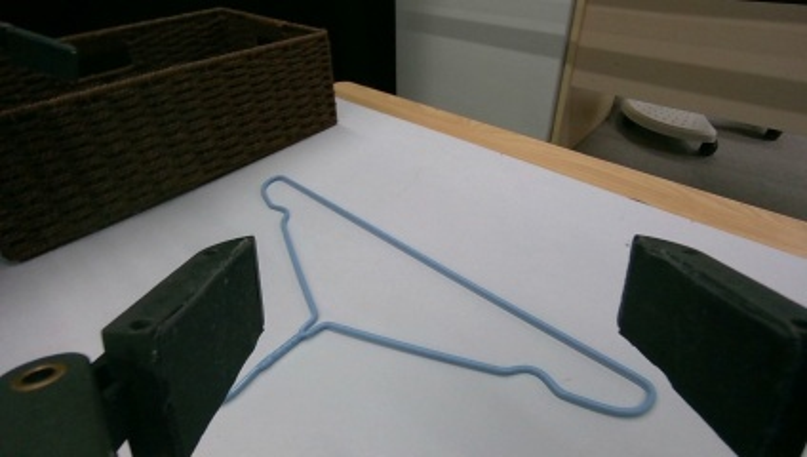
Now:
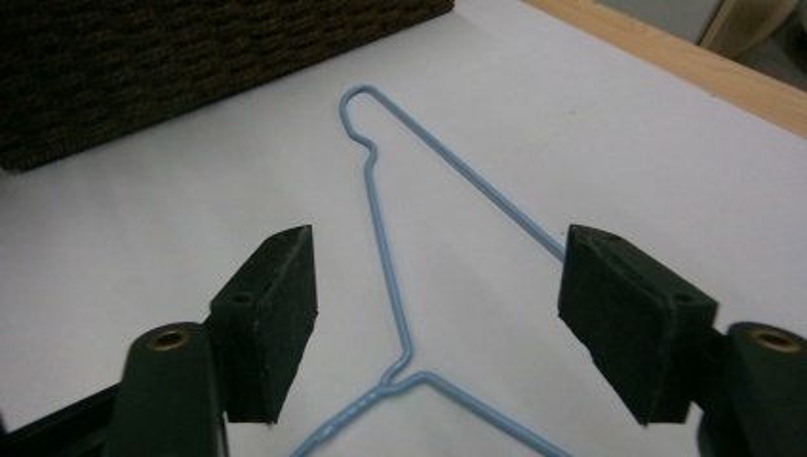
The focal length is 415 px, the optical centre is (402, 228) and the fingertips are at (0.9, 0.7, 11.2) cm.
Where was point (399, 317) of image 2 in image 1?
[308, 297]
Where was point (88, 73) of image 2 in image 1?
[80, 185]
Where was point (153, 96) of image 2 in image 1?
[125, 197]
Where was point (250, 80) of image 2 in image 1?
[195, 182]
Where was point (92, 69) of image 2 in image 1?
[84, 182]
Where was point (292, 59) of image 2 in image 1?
[224, 165]
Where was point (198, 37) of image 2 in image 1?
[158, 156]
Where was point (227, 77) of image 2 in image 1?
[178, 180]
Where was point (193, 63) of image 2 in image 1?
[154, 173]
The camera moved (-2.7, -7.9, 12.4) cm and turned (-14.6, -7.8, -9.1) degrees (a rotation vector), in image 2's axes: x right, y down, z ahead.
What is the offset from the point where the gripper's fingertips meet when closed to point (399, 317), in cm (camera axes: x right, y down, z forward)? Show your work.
Same point in image 1: (308, 297)
Lens distortion: small
Without the rotation = (308, 297) rotated by (14.6, 7.8, 9.1) degrees = (365, 180)
Shift in y = 180 − 317 = -137 px
Pixels from centre = 180 − 228 = -48 px
Depth = (focal length × move down − pixels from centre × move ahead) ÷ shift = (415 × (-7.9) − (-48) × 12.4) ÷ (-137) = (-3278.5 − (-595.2)) ÷ (-137) = -2683.3 ÷ (-137) = 19.6 cm
Right of the camera = (x − centre x) × depth ÷ focal length = (399 − 402) × 19.6 ÷ 415 = -0.1 cm
Down from the camera = (y − centre y) × depth ÷ focal length = (317 − 228) × 19.6 ÷ 415 = 4.2 cm
Offset = (right, down, depth) − fingertips = (-0.1, 4.2, 19.6) − (0.9, 0.7, 11.2) = (-1.0, 3.5, 8.4) cm
Would the fingertips close on that exact spot? no
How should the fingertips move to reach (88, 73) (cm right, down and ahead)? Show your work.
Same point in image 1: (80, 185)
Lens distortion: small
Without the rotation = (80, 185) rotated by (14.6, 7.8, 9.1) degrees = (162, 36)
Shift in x = 162 − 88 = 74 px
Pixels from centre = 162 − 402 = -240 px
Depth = (focal length × move right − pixels from centre × move ahead) ÷ shift = (415 × (-2.7) − (-240) × 12.4) ÷ 74 = (-1120.5 − (-2976)) ÷ 74 = 1855.5 ÷ 74 = 25.1 cm
Right of the camera ≈ -19.2 cm
Down from the camera ≈ -9.5 cm
Offset = (right, down, depth) − fingertips = (-19.2, -9.5, 25.1) − (0.9, 0.7, 11.2) = (-20.1, -10.2, 13.9) cm
Would the fingertips close on that exact spot? no
